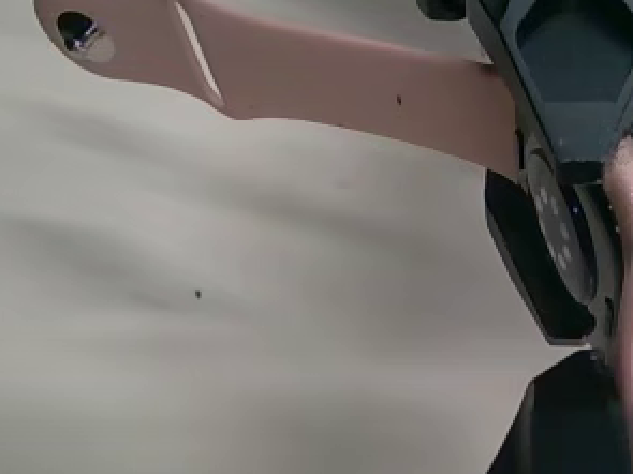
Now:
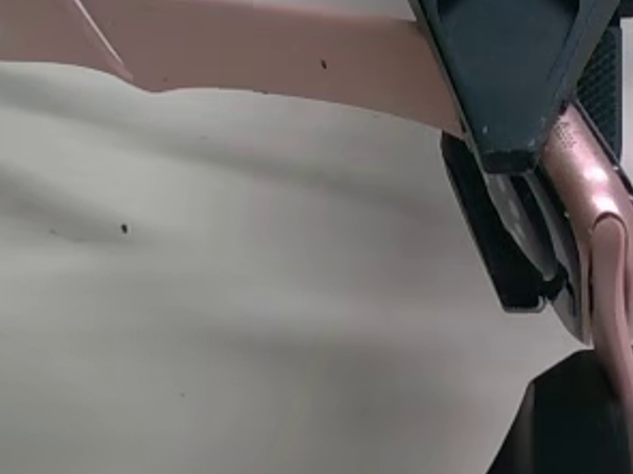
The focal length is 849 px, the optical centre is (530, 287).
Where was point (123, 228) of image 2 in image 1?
[196, 293]
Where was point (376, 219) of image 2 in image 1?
[414, 285]
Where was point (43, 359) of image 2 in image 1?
[132, 406]
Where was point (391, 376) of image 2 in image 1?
[432, 425]
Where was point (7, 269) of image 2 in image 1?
[99, 326]
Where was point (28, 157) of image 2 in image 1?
[114, 228]
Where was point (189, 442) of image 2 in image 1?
out of view
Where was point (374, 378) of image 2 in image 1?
[417, 427]
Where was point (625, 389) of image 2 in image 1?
on the gripper
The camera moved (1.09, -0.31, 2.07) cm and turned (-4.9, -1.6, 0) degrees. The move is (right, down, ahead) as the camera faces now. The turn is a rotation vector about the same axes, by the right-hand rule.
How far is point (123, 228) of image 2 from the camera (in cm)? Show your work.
Match in image 1: (196, 293)
Lens distortion: small
With the camera's turn undone = (196, 293) rotated by (4.9, 1.6, 0) degrees = (222, 221)
Disparity in x = 222 - 123 = 99 px
Pixels from centre = 222 - 530 = -308 px
Depth = (focal length * move right - pixels from centre * move ahead) / disparity = (849 * 1.09 - (-308) * 2.07) / 99 = (925.41 - (-637.56)) / 99 = 1562.97 / 99 = 15.8 cm
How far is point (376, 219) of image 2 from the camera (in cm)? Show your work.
Match in image 1: (414, 285)
Lens distortion: small
With the camera's turn undone = (414, 285) rotated by (4.9, 1.6, 0) degrees = (438, 212)
Disparity in x = 438 - 376 = 62 px
Pixels from centre = 438 - 530 = -92 px
Depth = (focal length * move right - pixels from centre * move ahead) / disparity = (849 * 1.09 - (-92) * 2.07) / 62 = (925.41 - (-190.44)) / 62 = 1115.85 / 62 = 18.0 cm
